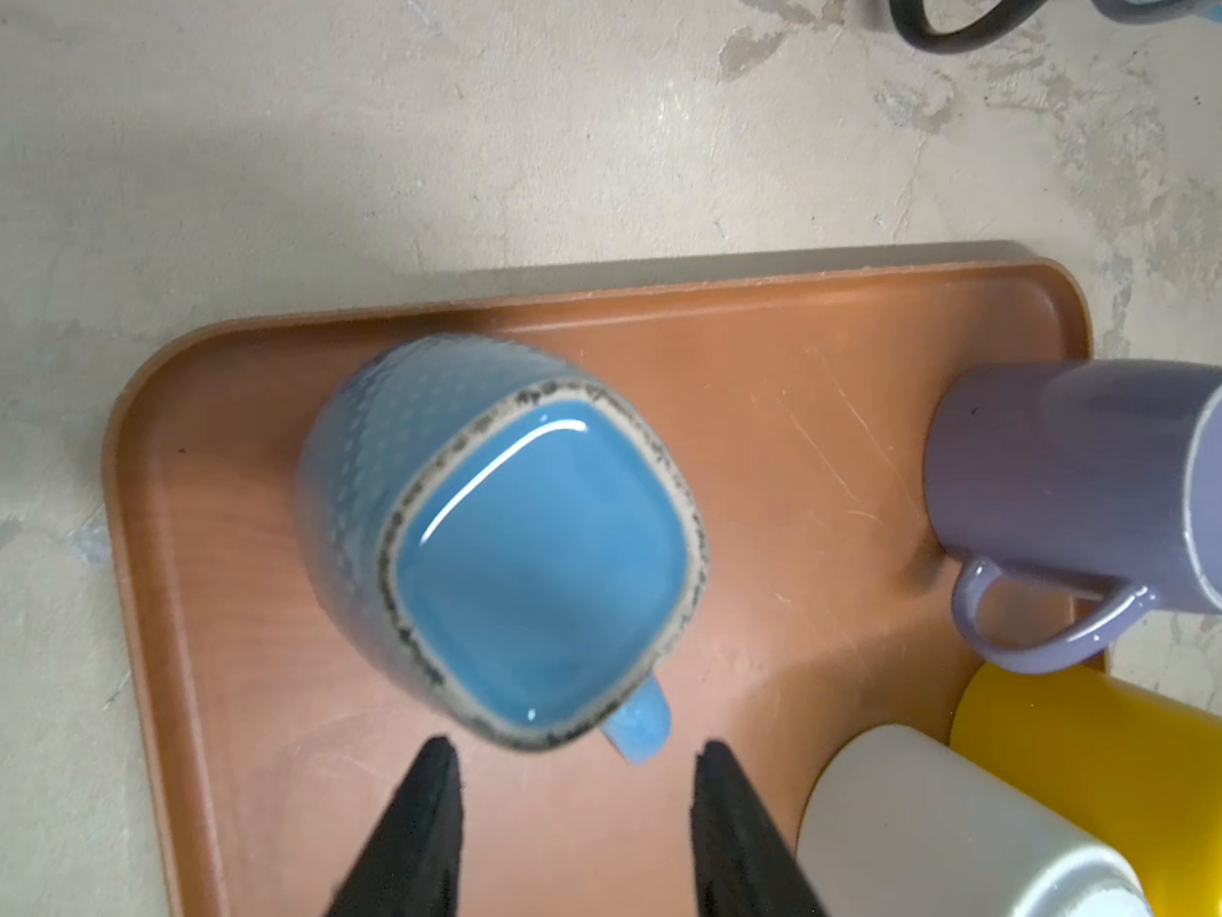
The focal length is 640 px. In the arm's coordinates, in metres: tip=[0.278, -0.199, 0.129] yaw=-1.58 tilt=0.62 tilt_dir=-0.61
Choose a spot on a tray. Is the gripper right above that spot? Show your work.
Tray: at (784, 378)
Going straight down, the gripper lands at: (451, 601)
Gap right in the image ≈ 0.123 m
Gap up in the image ≈ 0.068 m
Image right, in the arm's axes = (cos(yaw), sin(yaw)) = (cos(-1.58), sin(-1.58)) = (-0.009, -1.000)
Image up, in the arm's axes = (-sin(yaw), cos(yaw)) = (1.000, -0.009)
Move = gap right * image right + gap up * image up = 0.123 * (-0.009, -1.000) + 0.068 * (1.000, -0.009) = (0.067, -0.124) m
Target = tip + move = (0.278, -0.199) + (0.067, -0.124) = (0.345, -0.323) m
Length of the move = sqrt(0.067^2 + (-0.124)^2) = 0.141 m
Lined up (within 0.02 m)? 0.141 >= 0.02, so no
